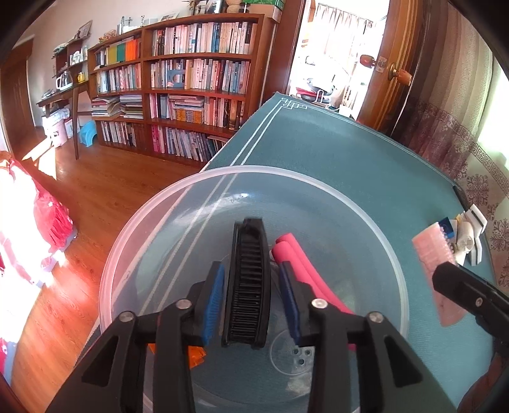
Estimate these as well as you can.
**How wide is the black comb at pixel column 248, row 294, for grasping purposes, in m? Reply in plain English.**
In reality, the black comb at pixel column 248, row 294 is 0.027 meters wide.

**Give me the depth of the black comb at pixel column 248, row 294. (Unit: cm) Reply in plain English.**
Relative to the camera, the black comb at pixel column 248, row 294 sits at a depth of 11.4 centimeters.

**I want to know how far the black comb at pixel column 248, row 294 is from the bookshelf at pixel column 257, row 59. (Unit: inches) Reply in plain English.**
A string stretched from the black comb at pixel column 248, row 294 to the bookshelf at pixel column 257, row 59 would measure 42.1 inches.

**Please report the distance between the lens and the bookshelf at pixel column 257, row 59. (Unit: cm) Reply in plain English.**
The bookshelf at pixel column 257, row 59 is at a depth of 75.7 centimeters.

